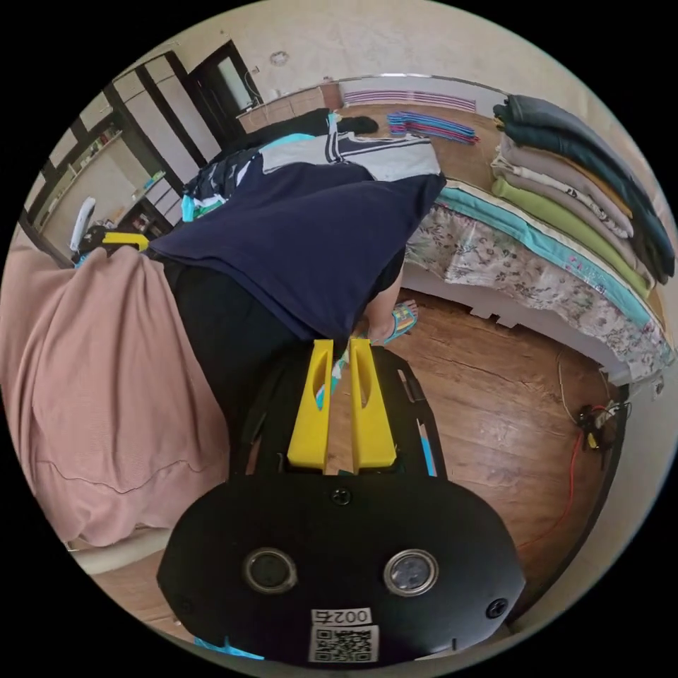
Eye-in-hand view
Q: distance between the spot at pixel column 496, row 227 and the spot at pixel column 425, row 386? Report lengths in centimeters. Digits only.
85.9

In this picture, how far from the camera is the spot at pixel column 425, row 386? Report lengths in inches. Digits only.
41.2

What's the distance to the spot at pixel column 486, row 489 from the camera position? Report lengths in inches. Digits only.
29.3

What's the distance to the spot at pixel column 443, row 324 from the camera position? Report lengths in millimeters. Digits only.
1131

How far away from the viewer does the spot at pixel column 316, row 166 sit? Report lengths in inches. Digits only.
22.6

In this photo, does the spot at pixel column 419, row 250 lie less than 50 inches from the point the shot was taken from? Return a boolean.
True

